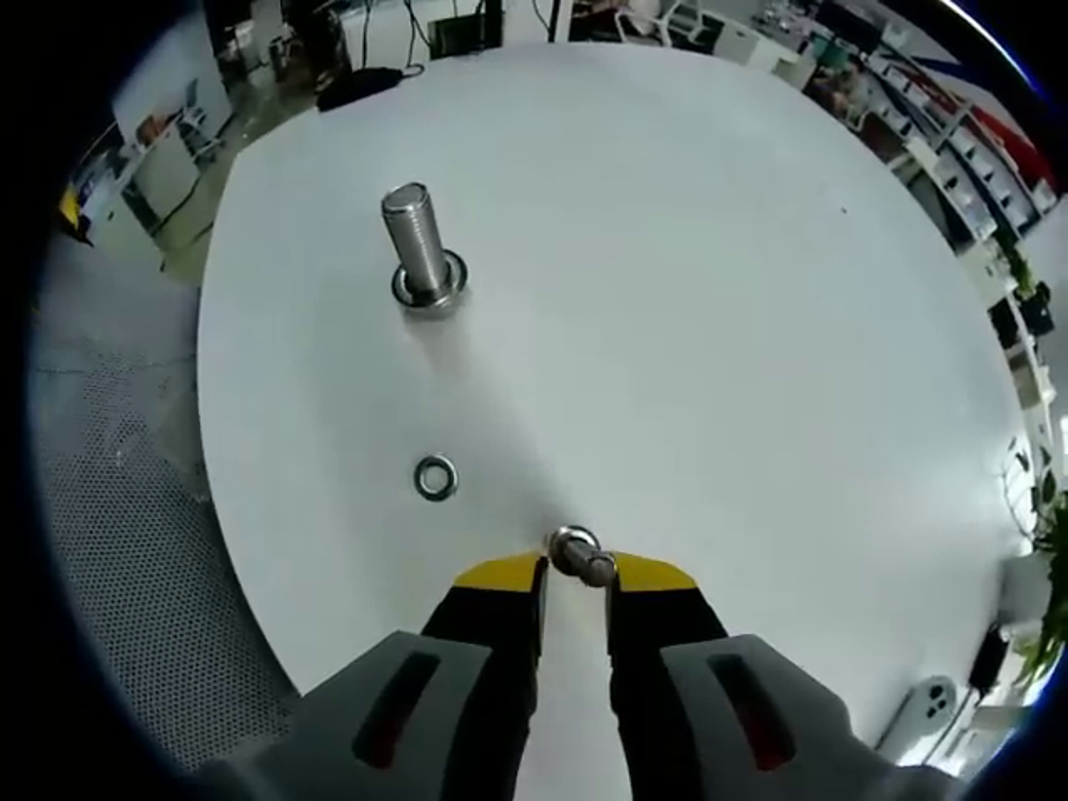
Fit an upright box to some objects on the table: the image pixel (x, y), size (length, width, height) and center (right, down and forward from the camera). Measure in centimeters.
- large silver bolt: [428, 276], [3.6, 2.2, 6.6], [-4.9, -5.7, 13.6] cm

